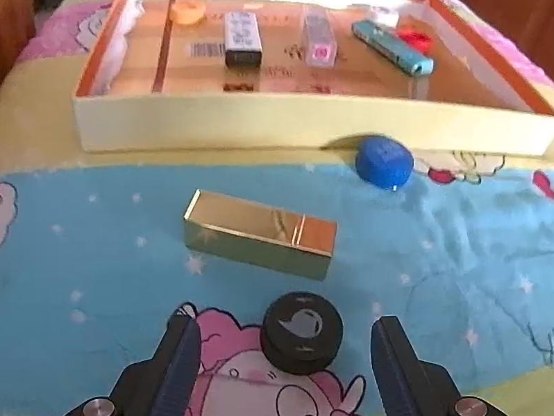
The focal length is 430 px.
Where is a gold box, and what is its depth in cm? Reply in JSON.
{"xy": [260, 241], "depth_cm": 16.6}
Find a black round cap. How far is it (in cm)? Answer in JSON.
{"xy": [302, 341], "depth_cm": 14.4}
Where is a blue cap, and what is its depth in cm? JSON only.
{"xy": [385, 163], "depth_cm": 21.4}
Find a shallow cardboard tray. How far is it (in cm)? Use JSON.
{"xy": [311, 140], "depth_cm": 22.8}
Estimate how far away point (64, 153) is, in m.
0.20
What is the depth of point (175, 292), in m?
0.16
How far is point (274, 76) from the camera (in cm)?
27.0
